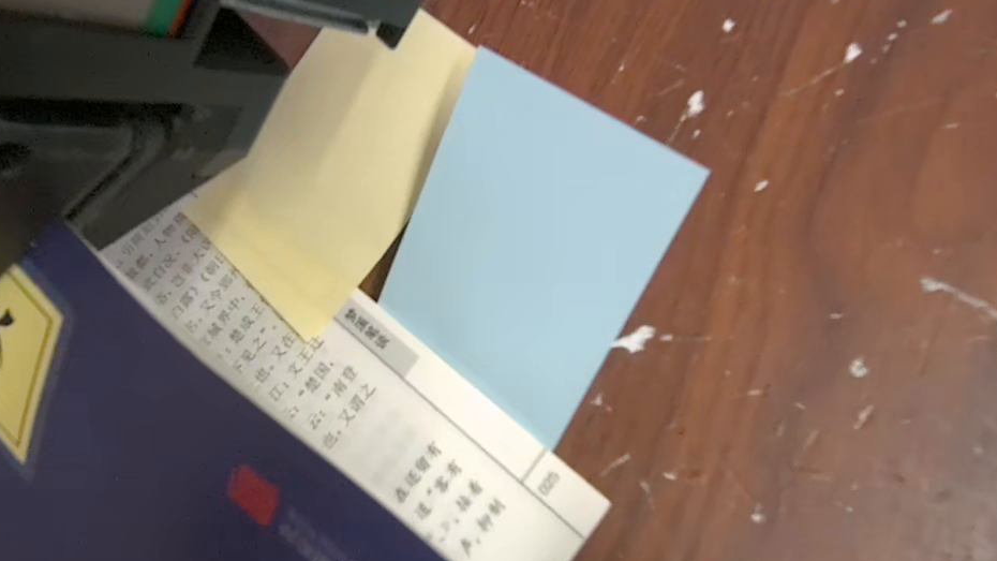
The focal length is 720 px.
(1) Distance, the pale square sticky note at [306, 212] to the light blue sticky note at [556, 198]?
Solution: Around 6.9 centimetres, point to point.
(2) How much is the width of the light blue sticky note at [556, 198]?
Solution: I'd say 5.3 centimetres.
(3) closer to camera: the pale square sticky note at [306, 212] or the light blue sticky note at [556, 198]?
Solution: The light blue sticky note is in front.
